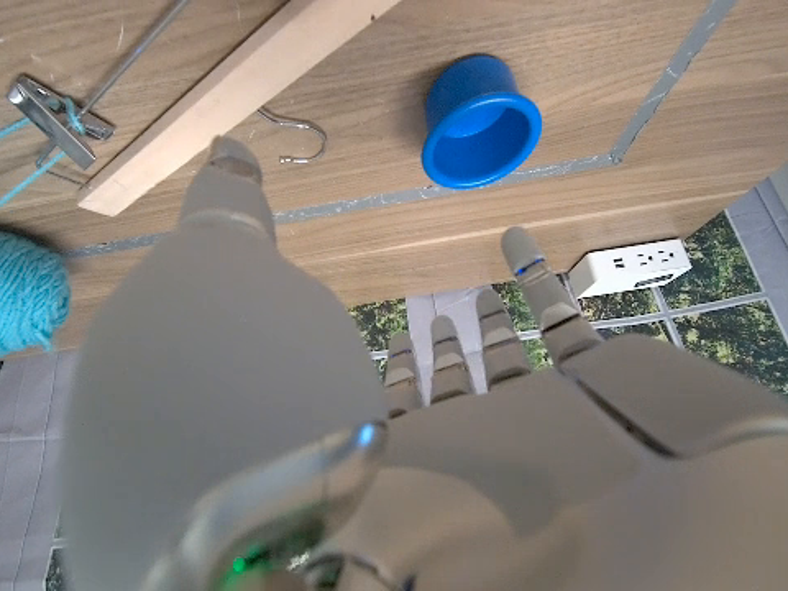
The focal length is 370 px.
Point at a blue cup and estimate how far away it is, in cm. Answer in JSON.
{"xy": [473, 79], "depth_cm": 23.2}
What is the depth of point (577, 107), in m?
0.295
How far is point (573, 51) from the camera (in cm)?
25.0
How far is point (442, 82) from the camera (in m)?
0.245
